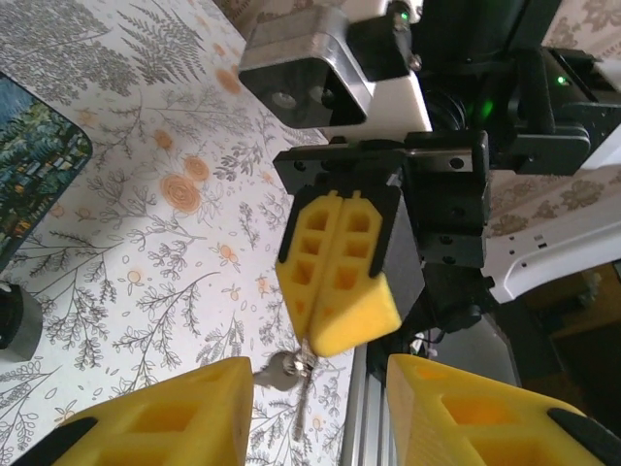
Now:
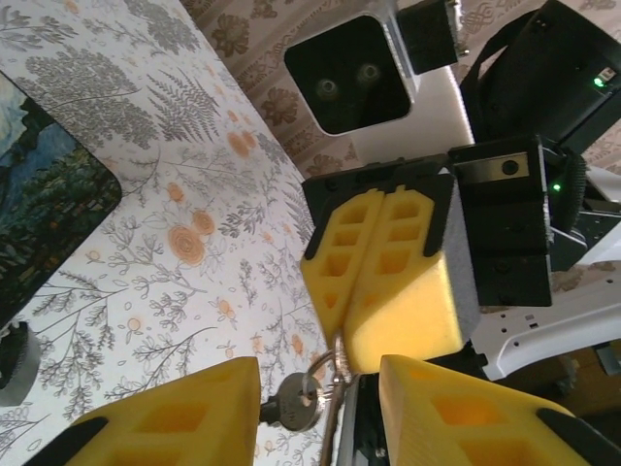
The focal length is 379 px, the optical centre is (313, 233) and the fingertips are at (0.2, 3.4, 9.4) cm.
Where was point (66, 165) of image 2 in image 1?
[24, 123]
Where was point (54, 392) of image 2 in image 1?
[63, 346]
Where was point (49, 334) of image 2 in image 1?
[49, 293]
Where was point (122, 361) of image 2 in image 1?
[126, 312]
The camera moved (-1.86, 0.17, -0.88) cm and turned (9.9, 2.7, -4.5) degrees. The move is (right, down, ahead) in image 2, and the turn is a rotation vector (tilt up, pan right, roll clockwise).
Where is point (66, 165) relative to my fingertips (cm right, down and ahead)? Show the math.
Same point in image 1: (24, 123)
Lens distortion: small
Corrected for the turn = (24, 123) rotated by (-9.9, -2.7, 4.5) degrees = (14, 166)
Parallax in x = 14 - 66 = -52 px
Pixels from centre = 14 - 313 = -299 px
Depth = (focal length * move right - pixels from centre * move ahead) / parallax = (379 * (-1.86) - (-299) * (-0.88)) / (-52) = (-704.94 - 263.12) / (-52) = -968.06 / (-52) = 18.6 cm
Right of the camera ≈ -12.3 cm
Down from the camera ≈ -3.4 cm
From the fingertips = (right, down, depth) - fingertips = (-12.3, -3.4, 18.6) - (0.2, 3.4, 9.4) = (-12.5, -6.8, 9.2) cm
Between the fingers? no
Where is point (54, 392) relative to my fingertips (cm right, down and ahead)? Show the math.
Same point in image 1: (63, 346)
Lens distortion: small
Corrected for the turn = (63, 346) rotated by (-9.9, -2.7, 4.5) degrees = (7, 404)
Parallax in x = 7 - 54 = -47 px
Pixels from centre = 7 - 313 = -306 px
Depth = (focal length * move right - pixels from centre * move ahead) / parallax = (379 * (-1.86) - (-306) * (-0.88)) / (-47) = (-704.94 - 269.28) / (-47) = -974.22 / (-47) = 20.7 cm
Right of the camera ≈ -14.3 cm
Down from the camera ≈ 8.8 cm
From the fingertips = (right, down, depth) - fingertips = (-14.3, 8.8, 20.7) - (0.2, 3.4, 9.4) = (-14.5, 5.4, 11.3) cm
Between the fingers? no
